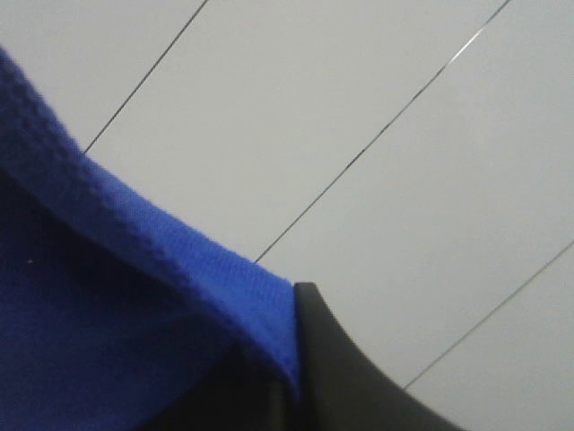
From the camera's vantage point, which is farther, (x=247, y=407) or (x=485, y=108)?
(x=485, y=108)

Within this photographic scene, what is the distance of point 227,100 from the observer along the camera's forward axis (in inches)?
18.33

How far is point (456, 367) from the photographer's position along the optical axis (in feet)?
1.916

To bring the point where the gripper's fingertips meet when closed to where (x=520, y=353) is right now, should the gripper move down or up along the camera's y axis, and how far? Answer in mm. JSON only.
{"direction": "down", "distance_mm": 163}

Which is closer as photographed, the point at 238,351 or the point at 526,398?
the point at 238,351

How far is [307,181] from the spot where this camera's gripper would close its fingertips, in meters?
0.378

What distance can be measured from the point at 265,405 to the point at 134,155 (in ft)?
1.500

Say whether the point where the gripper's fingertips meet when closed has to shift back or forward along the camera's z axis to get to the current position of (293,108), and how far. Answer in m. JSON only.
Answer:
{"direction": "forward", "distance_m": 0.347}

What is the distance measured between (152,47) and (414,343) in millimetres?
458

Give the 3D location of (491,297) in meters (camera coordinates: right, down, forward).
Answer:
(0.246, 0.117, 0.544)

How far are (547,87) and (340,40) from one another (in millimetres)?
217

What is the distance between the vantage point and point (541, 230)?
514 mm

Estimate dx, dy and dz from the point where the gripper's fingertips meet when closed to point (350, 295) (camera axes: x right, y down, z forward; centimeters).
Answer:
(7.7, 8.5, 42.6)

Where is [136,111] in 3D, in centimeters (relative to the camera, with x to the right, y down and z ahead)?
(-15.7, -9.2, 47.1)

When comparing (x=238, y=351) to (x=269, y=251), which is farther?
(x=269, y=251)

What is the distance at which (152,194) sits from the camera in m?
0.500

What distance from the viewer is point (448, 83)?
1.509 feet

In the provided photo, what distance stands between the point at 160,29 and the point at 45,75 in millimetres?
127

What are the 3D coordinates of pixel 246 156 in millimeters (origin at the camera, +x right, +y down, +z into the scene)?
(-44, -47, 486)

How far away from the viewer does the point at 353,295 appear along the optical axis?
54.6 cm

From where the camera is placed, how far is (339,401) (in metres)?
0.067

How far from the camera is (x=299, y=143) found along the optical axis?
0.480 meters

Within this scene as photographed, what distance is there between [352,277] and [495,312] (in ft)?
0.601

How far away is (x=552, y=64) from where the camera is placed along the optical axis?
0.453 meters

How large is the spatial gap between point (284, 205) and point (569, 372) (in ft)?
1.429
